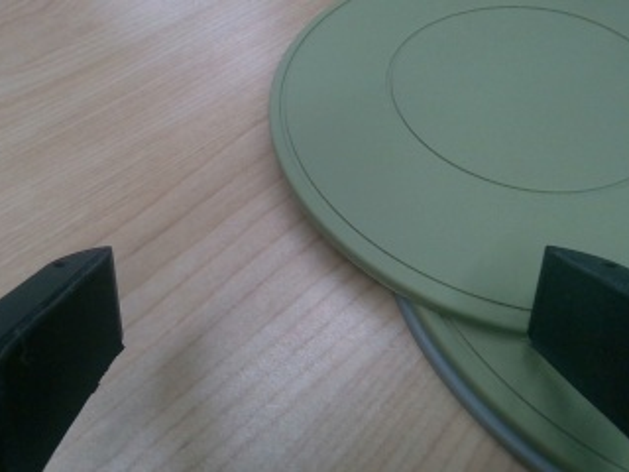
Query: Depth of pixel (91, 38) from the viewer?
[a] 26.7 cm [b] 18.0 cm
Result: b
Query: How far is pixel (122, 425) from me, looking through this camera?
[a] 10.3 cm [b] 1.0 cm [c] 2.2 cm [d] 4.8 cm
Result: a
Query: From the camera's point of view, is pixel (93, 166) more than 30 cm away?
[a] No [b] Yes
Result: a
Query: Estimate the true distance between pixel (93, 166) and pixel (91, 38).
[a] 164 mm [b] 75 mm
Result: b
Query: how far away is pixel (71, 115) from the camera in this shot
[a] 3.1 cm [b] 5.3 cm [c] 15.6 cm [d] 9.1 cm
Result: c
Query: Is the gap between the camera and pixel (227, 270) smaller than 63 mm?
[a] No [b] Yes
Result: a
